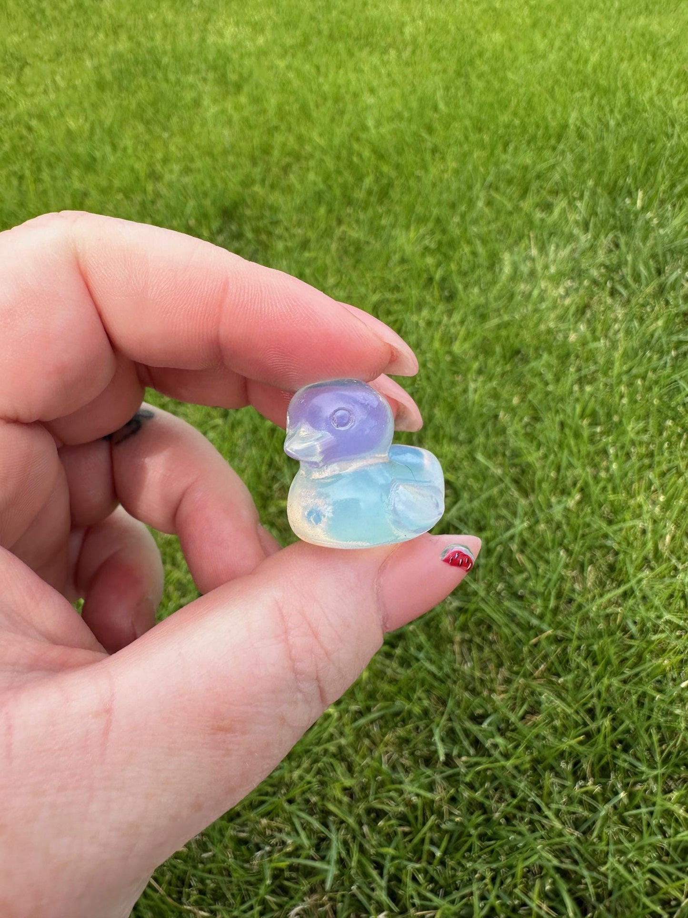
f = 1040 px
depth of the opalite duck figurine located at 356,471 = 137 mm.
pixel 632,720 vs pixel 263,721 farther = Pixel 632,720.
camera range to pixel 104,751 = 114 mm.
